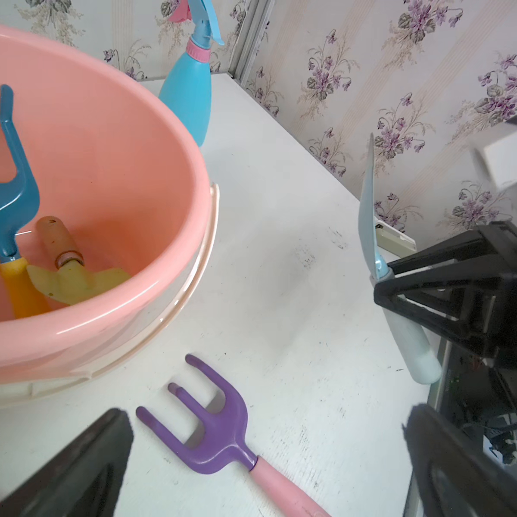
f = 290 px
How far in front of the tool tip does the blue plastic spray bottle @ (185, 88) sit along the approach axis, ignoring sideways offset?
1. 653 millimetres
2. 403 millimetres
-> 2
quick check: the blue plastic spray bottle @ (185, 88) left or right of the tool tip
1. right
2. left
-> 2
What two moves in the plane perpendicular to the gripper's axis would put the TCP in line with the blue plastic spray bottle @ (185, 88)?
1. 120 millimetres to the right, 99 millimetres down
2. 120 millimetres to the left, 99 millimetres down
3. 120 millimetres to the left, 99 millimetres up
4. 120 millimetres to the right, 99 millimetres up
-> 3
